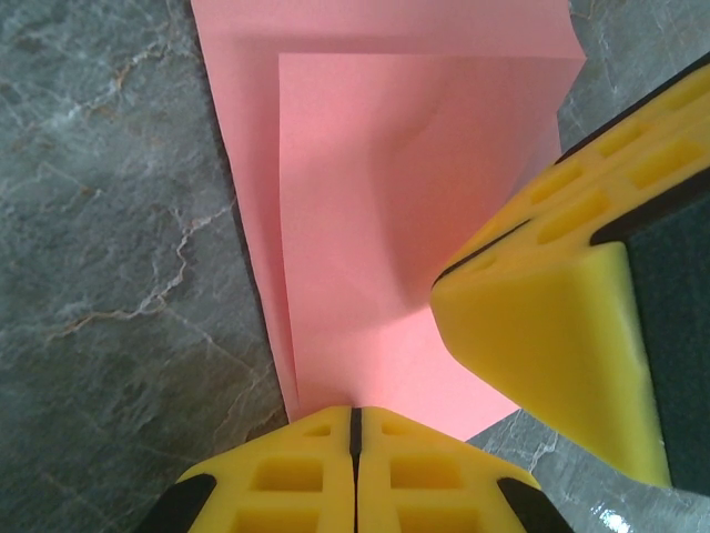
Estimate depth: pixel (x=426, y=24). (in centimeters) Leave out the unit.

10.0

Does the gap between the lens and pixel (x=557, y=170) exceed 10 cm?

no

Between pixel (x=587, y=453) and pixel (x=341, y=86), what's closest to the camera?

pixel (x=341, y=86)

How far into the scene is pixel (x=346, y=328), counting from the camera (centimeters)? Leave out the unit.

9.4

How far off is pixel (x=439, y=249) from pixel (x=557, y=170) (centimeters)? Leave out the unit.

3.1

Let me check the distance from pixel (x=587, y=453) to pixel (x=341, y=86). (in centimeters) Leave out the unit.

13.4

